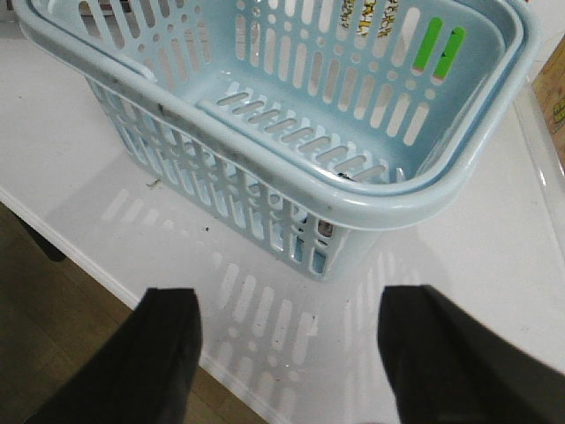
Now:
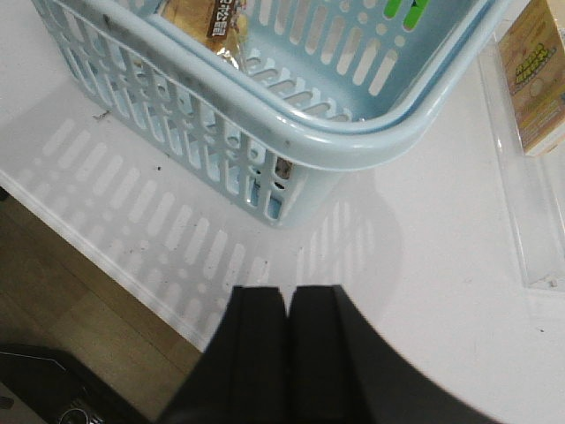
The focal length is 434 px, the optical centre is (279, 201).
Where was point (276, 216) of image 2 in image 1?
[321, 271]
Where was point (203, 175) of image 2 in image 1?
[248, 234]
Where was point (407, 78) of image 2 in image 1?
[441, 128]
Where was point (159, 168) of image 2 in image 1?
[207, 229]
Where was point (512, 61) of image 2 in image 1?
[548, 100]
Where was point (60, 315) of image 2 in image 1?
hidden
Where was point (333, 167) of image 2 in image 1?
[374, 227]
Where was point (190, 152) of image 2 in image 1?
[235, 213]
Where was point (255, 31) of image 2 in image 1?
[290, 94]
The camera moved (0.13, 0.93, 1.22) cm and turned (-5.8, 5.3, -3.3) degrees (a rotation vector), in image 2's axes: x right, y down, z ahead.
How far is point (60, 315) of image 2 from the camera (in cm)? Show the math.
Match in image 1: hidden, so can't triangulate
Depth ≈ 104.3 cm
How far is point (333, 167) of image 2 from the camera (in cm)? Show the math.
Match in image 1: (374, 227)
Lens distortion: small
Corrected for the turn = (374, 227) rotated by (5.8, -5.3, 3.3) degrees = (332, 187)
Parallax in y = 187 − 167 = 20 px
Pixels from centre = 187 − 201 = -14 px
Depth = (focal length × move down − pixels from centre × move ahead) / parallax = (434 × 0.93 − (-14) × 1.22) / 20 = (403.62 − (-17.08)) / 20 = 420.7 / 20 = 21.0 cm
